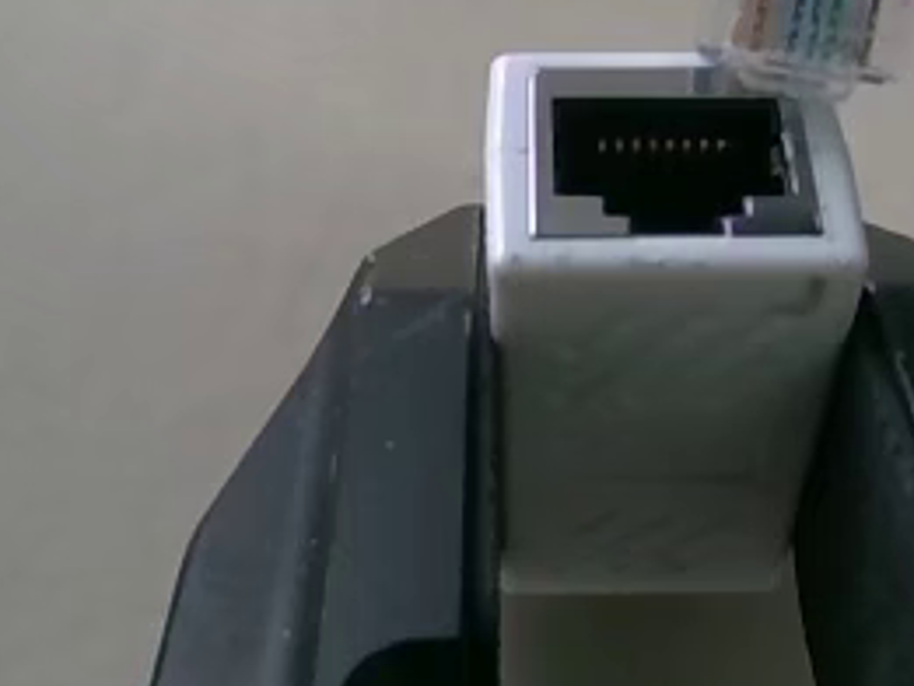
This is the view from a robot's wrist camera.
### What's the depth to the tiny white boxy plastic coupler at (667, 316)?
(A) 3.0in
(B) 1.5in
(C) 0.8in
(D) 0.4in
(A) 3.0in

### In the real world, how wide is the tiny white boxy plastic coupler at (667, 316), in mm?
20mm

